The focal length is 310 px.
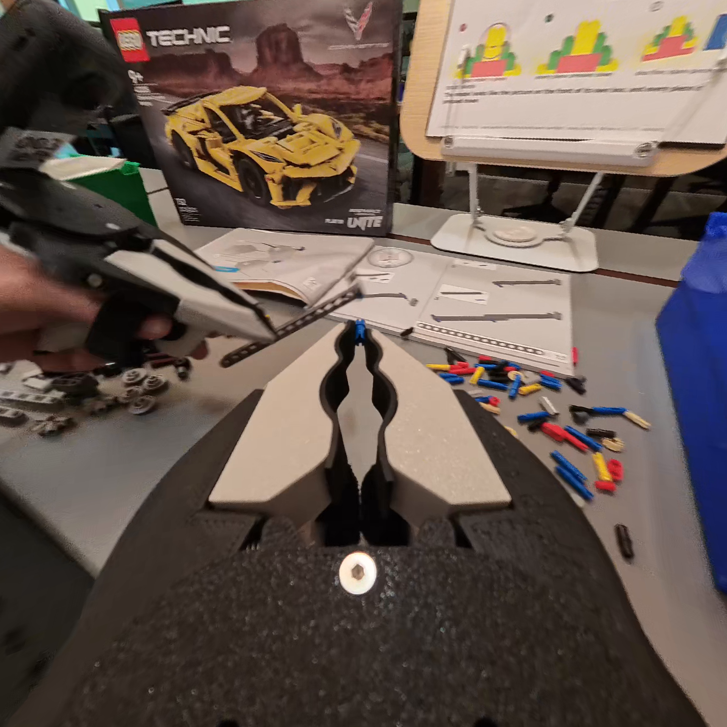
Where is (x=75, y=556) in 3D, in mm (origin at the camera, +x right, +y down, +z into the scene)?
(-164, 110, 174)

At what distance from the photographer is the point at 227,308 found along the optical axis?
0.641 feet

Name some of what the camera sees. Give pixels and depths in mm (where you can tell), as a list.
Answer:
- blue pin (359,329)
- printed set box (267,130): 435 mm
- printed sheet (570,67): 308 mm
- tilted wooden board (417,118): 383 mm
- grey bench (98,464): 215 mm

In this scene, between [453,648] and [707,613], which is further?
[707,613]

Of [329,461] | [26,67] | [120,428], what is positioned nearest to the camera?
[329,461]

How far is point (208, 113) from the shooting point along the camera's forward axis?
43.7 cm

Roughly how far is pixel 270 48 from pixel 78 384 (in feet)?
1.46

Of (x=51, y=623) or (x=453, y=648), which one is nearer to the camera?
(x=453, y=648)

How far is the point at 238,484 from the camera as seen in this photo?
0.07 meters

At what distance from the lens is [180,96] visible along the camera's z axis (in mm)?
432

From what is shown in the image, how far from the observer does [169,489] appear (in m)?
0.07

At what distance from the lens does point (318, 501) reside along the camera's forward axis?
7.1 centimetres

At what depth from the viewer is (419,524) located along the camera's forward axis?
71 millimetres

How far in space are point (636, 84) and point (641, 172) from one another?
0.08 m

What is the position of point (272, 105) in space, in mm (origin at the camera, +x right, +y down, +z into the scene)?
(-123, -350, 415)

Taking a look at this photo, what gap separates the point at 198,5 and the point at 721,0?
20.81 inches

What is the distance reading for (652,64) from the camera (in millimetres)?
283

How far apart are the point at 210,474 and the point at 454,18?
50.9 cm
